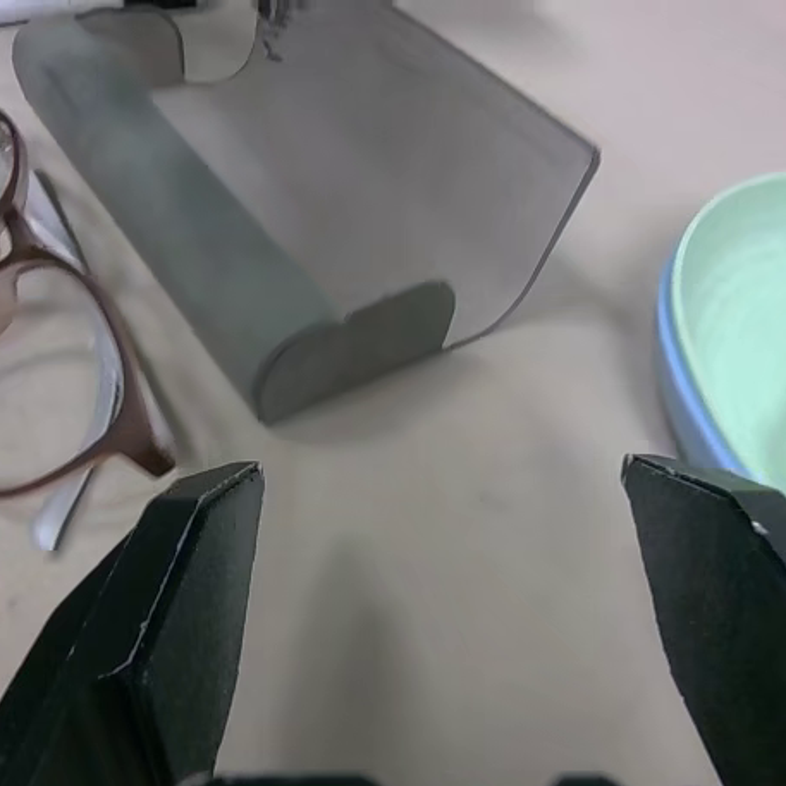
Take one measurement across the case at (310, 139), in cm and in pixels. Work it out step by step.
Physical size: about 10.3 cm
Opposite edges: (143, 260), (446, 42)
Apparent size = sqrt((446 - 143)^2 + (260 - 42)^2) = 373 px
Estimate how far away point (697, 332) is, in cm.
19.1
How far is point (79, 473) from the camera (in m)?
0.143
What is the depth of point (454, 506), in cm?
15.5
